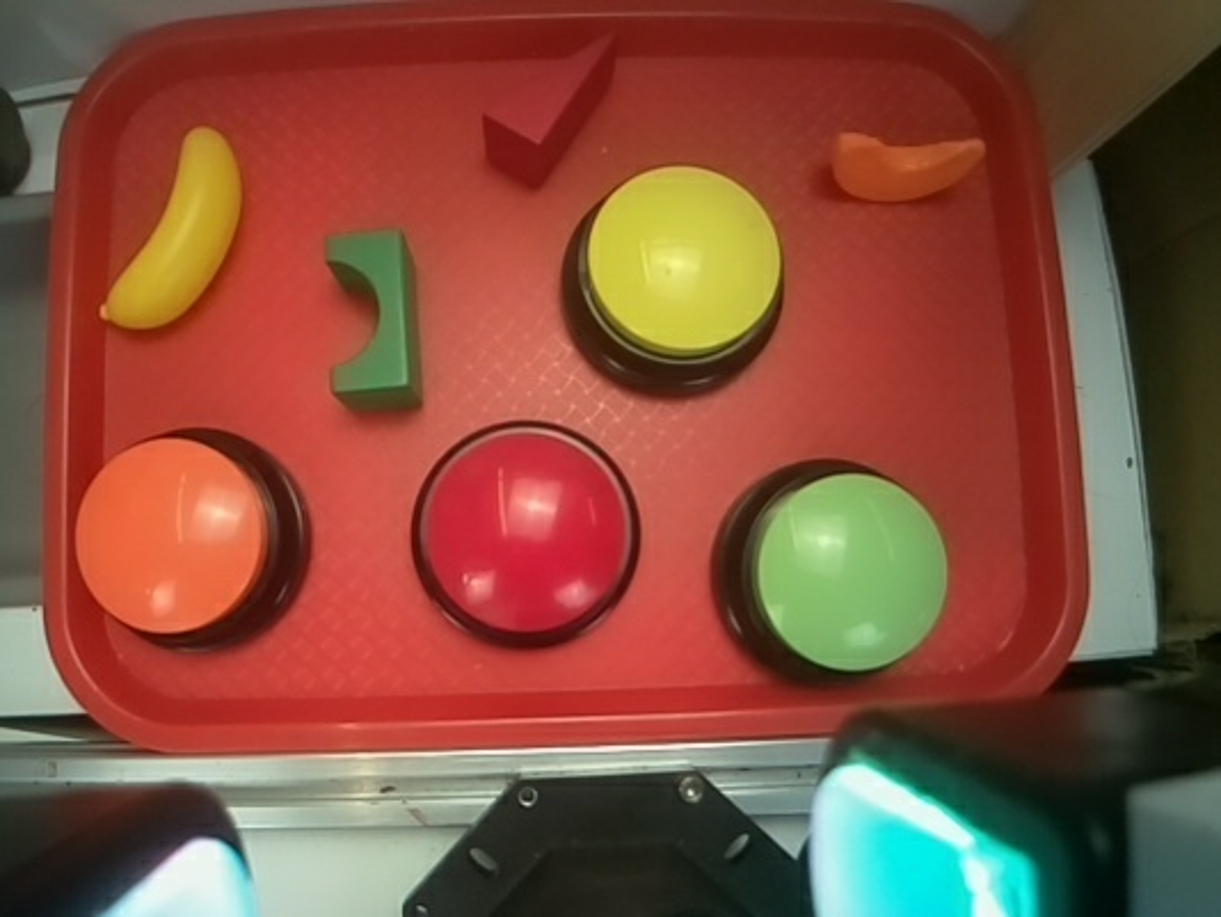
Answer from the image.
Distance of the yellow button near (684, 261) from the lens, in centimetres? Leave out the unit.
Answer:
28.0
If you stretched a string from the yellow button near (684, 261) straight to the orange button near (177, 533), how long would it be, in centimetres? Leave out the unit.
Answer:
21.4
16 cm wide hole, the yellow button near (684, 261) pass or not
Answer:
Yes
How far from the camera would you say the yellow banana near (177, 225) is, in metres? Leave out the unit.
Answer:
0.297
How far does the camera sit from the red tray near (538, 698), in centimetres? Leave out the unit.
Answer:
30.7
